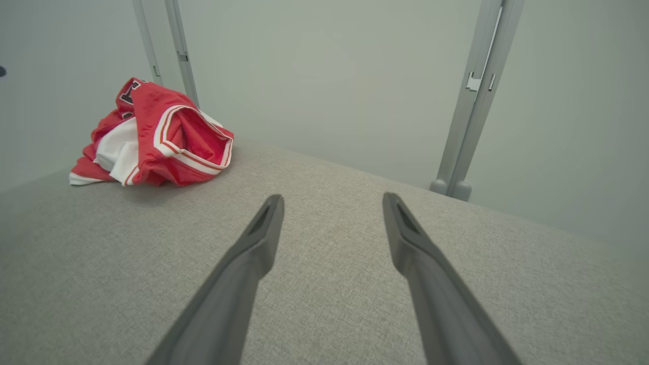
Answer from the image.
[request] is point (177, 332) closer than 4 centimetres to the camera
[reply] No.
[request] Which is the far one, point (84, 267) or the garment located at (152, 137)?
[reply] The garment located at (152, 137) is further away.
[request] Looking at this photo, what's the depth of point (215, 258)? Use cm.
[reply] 23.6 centimetres.
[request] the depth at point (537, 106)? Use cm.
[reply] That's 49.7 centimetres.
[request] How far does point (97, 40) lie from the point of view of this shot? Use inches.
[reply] Approximately 28.3 inches.
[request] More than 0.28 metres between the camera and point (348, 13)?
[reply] Yes.
